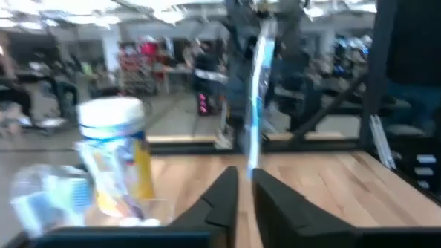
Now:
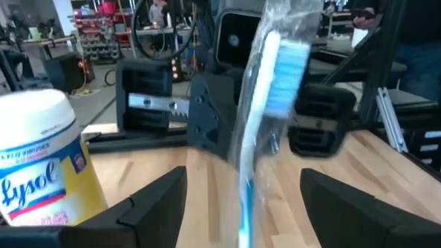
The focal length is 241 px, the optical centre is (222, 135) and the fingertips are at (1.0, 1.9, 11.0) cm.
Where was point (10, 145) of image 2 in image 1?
[111, 124]
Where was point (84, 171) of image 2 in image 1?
[145, 153]
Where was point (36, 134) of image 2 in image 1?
[125, 119]
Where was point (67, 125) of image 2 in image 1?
[140, 119]
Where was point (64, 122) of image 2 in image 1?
[139, 116]
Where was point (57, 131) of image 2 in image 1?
[135, 121]
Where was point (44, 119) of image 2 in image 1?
[130, 112]
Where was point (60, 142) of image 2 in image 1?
[136, 128]
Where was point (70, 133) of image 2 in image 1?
[142, 124]
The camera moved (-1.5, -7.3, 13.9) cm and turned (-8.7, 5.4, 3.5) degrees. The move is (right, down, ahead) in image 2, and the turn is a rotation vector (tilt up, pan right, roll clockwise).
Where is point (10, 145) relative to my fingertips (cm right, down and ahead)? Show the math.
Match in image 1: (111, 124)
Lens distortion: small
Without the rotation = (111, 124) rotated by (8.7, -5.4, -3.5) degrees = (78, 93)
Disparity in x = 78 - 10 = 68 px
Pixels from centre = 78 - 222 = -144 px
Depth = (focal length * move right - pixels from centre * move ahead) / disparity = (241 * (-1.5) - (-144) * 13.9) / 68 = (-361.5 - (-2001.6)) / 68 = 1640.1 / 68 = 24.1 cm
Right of the camera: about -21.5 cm
Down from the camera: about 1.0 cm
From the fingertips = (right, down, depth) - fingertips = (-21.5, 1.0, 24.1) - (1.0, 1.9, 11.0) = (-22.5, -0.9, 13.1) cm
Between the fingers? no
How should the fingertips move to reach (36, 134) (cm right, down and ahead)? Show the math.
Match in image 1: (125, 119)
Lens distortion: small
Without the rotation = (125, 119) rotated by (8.7, -5.4, -3.5) degrees = (93, 87)
Disparity in x = 93 - 36 = 57 px
Pixels from centre = 93 - 222 = -129 px
Depth = (focal length * move right - pixels from centre * move ahead) / disparity = (241 * (-1.5) - (-129) * 13.9) / 57 = (-361.5 - (-1793.1)) / 57 = 1431.6 / 57 = 25.1 cm
Right of the camera: about -19.7 cm
Down from the camera: about 0.0 cm
From the fingertips = (right, down, depth) - fingertips = (-19.7, 0.0, 25.1) - (1.0, 1.9, 11.0) = (-20.7, -1.9, 14.1) cm
Between the fingers? no
